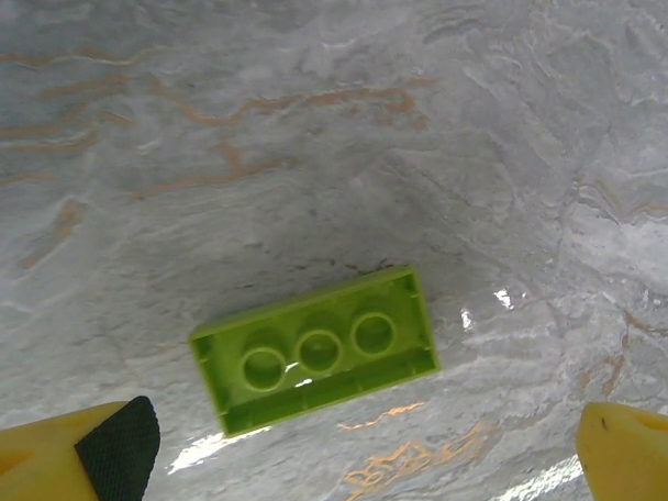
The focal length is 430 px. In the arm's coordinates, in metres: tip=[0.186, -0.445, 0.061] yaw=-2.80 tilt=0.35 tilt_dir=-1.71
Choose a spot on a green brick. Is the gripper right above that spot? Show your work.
Green brick: pixel (309, 352)
Spot straight below the gripper: (345, 374)
Error right in the image ≈ -0.010 m
Error up in the image ≈ 0.007 m
Image right, in the arm's axes = (cos(yaw), sin(yaw)) = (cos(-2.80), sin(-2.80)) = (-0.942, -0.335)
Image up, in the arm's axes = (-sin(yaw), cos(yaw)) = (0.335, -0.942)
Move = error right · image right + error up · image up = -0.010 · (-0.942, -0.335) + 0.007 · (0.335, -0.942) = (0.012, -0.003) m
Target = tip + move = (0.186, -0.445) + (0.012, -0.003) = (0.198, -0.448) m
Distance to move = √(0.012² + (-0.003)²) = 0.012 m
Lined up (within 0.02 m)? 0.012 < 0.02, so yes
